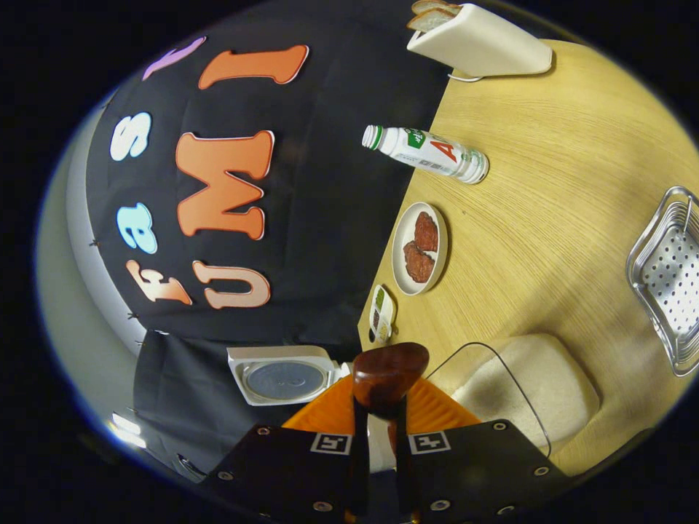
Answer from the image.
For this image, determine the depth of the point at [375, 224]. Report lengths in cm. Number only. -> 74.0
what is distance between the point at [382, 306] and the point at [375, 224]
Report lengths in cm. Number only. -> 29.4
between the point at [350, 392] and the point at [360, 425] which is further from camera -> point at [350, 392]
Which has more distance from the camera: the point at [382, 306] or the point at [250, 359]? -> point at [382, 306]
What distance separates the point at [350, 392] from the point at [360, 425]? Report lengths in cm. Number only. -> 3.0
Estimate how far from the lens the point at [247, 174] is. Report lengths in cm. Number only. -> 57.1
